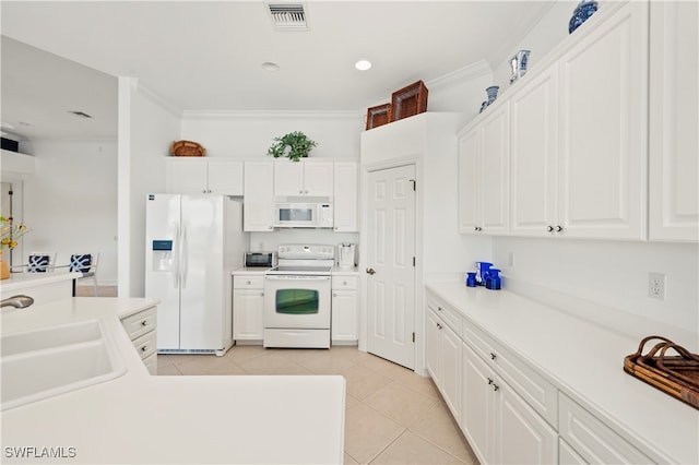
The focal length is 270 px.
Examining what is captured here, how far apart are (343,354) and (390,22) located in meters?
3.23

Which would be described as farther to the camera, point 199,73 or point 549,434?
point 199,73

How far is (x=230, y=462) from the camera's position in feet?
1.88

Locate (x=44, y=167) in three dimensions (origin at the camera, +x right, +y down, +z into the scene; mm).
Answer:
(-6248, -1330, 5520)

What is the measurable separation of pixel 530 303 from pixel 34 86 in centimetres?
588

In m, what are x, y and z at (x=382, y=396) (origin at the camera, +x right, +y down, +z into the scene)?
(0.29, 1.42, 2.33)

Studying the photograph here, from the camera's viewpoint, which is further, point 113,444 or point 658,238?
point 658,238

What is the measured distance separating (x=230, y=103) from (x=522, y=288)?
3.93 metres

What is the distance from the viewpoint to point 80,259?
455 cm

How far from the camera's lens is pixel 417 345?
267 cm

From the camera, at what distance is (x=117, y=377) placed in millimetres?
875

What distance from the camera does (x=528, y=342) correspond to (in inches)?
49.1

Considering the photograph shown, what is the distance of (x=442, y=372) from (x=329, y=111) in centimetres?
341

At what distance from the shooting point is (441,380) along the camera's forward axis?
2.15 m

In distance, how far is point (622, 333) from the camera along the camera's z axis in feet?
4.37

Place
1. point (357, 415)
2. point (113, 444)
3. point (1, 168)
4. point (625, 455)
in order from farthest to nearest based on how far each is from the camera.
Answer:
point (1, 168)
point (357, 415)
point (625, 455)
point (113, 444)

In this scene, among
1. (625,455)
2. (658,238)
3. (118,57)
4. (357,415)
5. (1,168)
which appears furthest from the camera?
(1,168)

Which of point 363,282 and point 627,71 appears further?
point 363,282

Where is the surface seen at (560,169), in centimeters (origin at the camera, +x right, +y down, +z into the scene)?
(107, -32, 137)

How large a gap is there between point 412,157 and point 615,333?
1970 millimetres

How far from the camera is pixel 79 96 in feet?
12.0

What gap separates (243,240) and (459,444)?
3175mm

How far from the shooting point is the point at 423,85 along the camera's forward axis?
2.76 metres
